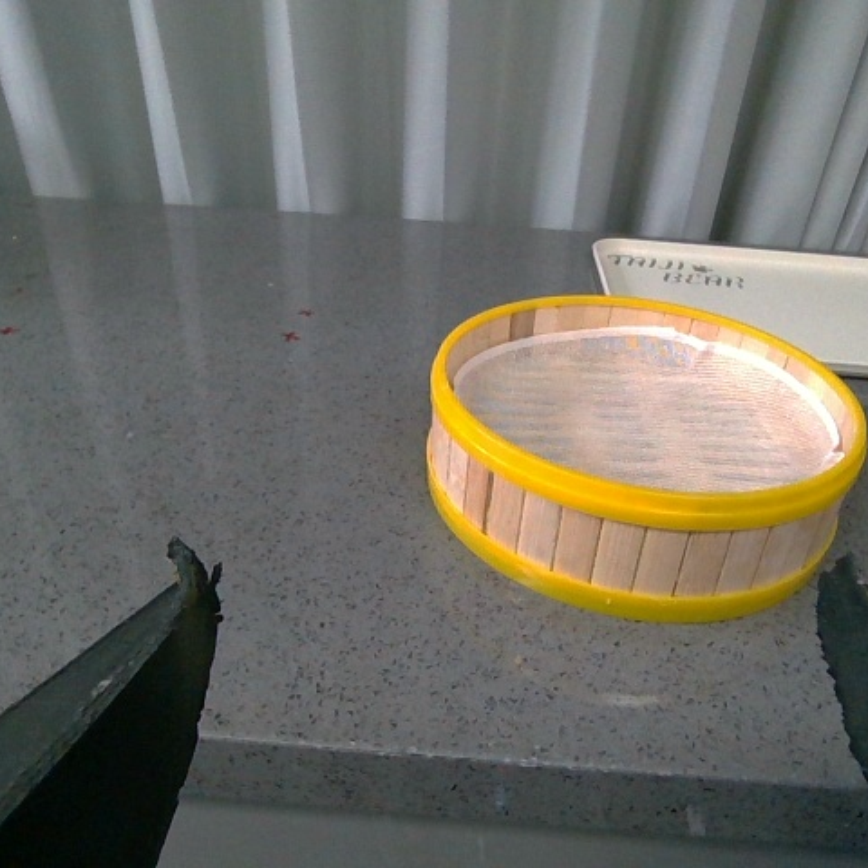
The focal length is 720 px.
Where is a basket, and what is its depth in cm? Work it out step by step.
Pixel: (641, 550)
Opposite edges: (433, 413), (839, 503)
Apparent size = sqrt((839 - 433)^2 + (503 - 413)^2) = 416 px
Actual size: about 18.3 cm
Depth = focal length * actual size / apparent size = 720 * 18.3 / 416 = 31.7 cm
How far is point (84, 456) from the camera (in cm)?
40.0
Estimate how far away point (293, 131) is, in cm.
76.7
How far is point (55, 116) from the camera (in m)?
0.776
